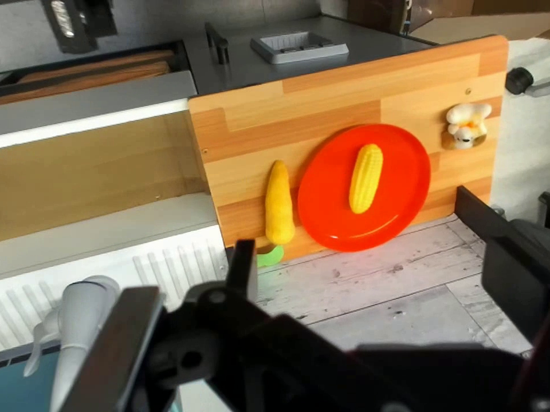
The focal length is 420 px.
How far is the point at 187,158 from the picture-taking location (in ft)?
2.028

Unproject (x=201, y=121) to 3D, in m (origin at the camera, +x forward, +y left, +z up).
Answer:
(0.507, 0.087, 0.101)

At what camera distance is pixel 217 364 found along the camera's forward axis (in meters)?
0.116

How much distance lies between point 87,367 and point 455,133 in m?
0.590

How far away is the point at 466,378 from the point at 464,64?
1.817 ft

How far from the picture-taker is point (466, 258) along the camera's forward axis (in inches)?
24.16

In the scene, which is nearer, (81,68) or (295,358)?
(295,358)

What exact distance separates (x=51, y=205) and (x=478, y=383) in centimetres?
63.5

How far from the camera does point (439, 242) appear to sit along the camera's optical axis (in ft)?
2.133

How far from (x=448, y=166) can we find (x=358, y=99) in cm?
19.4

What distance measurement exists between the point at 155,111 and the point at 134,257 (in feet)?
0.662

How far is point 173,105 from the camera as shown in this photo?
19.60 inches

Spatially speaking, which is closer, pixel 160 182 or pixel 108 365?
pixel 108 365

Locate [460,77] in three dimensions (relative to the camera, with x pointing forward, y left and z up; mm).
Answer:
(551, -250, 173)

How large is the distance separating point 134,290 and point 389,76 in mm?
493

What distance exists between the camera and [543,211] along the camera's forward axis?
1330 mm

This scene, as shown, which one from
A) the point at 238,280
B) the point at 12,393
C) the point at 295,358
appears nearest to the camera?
the point at 295,358

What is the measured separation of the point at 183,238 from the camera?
579mm

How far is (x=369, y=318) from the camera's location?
1.782ft

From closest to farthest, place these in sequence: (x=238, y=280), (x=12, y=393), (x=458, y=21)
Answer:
(x=238, y=280) → (x=12, y=393) → (x=458, y=21)

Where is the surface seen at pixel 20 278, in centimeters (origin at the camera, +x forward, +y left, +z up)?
(55.1, 31.9, -9.1)

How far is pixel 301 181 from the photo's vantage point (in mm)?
573

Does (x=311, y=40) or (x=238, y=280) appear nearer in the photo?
(x=238, y=280)
